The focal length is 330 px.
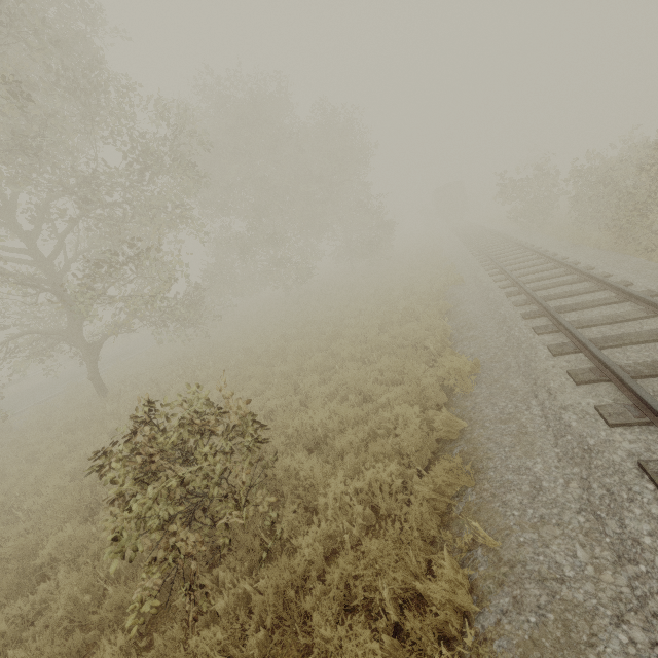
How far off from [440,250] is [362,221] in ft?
20.0

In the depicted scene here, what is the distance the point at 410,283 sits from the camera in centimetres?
1680

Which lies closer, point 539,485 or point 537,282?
point 539,485

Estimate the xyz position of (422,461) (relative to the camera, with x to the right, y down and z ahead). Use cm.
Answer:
(147, 208, 519)

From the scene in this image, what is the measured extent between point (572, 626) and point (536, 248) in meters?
15.0

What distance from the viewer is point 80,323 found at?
1241cm

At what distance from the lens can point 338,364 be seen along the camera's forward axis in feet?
31.2

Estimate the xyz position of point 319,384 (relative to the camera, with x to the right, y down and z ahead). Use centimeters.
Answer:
(-28, 155, 930)

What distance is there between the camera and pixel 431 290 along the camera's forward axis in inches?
554

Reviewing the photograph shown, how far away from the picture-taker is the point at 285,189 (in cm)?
2192

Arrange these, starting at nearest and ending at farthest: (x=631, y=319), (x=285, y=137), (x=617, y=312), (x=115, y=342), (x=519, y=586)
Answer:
(x=519, y=586) → (x=631, y=319) → (x=617, y=312) → (x=285, y=137) → (x=115, y=342)

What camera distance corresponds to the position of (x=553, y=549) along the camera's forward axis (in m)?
3.05

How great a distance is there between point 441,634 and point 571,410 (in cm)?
320

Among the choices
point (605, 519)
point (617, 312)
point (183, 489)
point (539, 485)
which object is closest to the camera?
point (605, 519)

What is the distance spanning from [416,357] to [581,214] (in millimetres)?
14423

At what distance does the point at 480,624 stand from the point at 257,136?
72.8 feet

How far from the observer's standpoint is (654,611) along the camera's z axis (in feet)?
7.96

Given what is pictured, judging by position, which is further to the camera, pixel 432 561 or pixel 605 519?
pixel 432 561

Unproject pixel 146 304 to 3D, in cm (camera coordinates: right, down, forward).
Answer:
(-591, -78, 1065)

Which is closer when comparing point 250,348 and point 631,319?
point 631,319

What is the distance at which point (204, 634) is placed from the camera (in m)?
3.33

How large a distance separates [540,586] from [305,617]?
2451 millimetres

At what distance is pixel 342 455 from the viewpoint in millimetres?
5930
